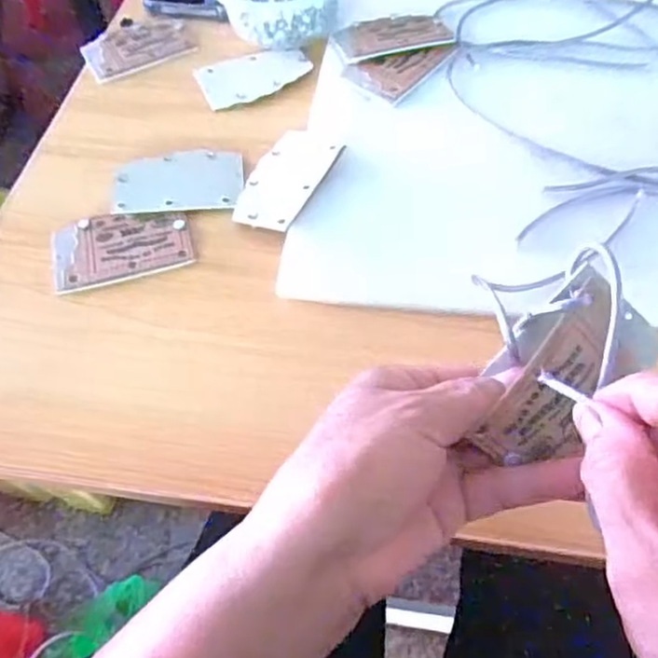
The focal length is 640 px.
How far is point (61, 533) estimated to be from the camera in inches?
39.60

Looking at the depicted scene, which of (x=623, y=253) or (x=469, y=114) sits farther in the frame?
(x=469, y=114)

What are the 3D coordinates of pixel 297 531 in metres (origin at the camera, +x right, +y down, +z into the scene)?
(-0.010, 0.066, 0.210)

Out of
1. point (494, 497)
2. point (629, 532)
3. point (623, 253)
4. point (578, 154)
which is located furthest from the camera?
point (578, 154)

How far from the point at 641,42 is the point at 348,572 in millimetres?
457

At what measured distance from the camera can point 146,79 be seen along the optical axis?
0.50 meters

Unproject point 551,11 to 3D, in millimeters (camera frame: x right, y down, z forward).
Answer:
(174, -248, 504)

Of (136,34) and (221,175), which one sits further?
(136,34)

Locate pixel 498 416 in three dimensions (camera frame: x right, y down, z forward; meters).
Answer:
(0.065, 0.034, 0.248)

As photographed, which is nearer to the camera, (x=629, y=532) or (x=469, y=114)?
(x=629, y=532)

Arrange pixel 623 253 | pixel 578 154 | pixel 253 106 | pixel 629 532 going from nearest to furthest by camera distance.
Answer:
pixel 629 532, pixel 623 253, pixel 578 154, pixel 253 106

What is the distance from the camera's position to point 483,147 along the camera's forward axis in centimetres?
42.1

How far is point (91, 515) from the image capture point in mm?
1026

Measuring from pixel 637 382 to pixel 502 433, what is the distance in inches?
2.30

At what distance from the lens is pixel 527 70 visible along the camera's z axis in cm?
46.6

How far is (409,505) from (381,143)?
0.27 metres

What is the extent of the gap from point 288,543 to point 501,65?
397 mm

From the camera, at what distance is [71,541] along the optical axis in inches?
39.74

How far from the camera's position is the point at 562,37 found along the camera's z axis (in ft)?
1.60

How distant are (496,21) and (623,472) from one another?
16.18 inches

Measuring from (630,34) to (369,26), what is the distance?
19.7cm

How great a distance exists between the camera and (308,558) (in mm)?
212

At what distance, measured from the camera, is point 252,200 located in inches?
16.35
